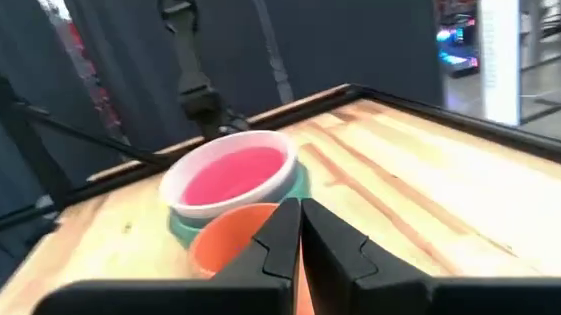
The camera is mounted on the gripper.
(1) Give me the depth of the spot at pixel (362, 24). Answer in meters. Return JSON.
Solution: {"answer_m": 1.155}
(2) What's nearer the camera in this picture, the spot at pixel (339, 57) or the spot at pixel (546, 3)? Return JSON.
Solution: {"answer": "spot at pixel (339, 57)"}
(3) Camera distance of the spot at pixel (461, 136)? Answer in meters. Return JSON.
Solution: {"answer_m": 0.563}
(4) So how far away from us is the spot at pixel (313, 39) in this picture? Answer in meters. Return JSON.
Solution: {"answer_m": 1.128}
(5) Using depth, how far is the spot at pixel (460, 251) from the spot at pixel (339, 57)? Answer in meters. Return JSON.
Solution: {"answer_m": 0.949}
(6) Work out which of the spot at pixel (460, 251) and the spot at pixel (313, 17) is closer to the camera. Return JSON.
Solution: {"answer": "spot at pixel (460, 251)"}
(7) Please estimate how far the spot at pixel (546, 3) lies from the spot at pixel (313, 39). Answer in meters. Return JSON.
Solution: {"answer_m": 1.878}
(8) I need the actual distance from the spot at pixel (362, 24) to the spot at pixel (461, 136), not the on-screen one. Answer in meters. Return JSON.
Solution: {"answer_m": 0.735}
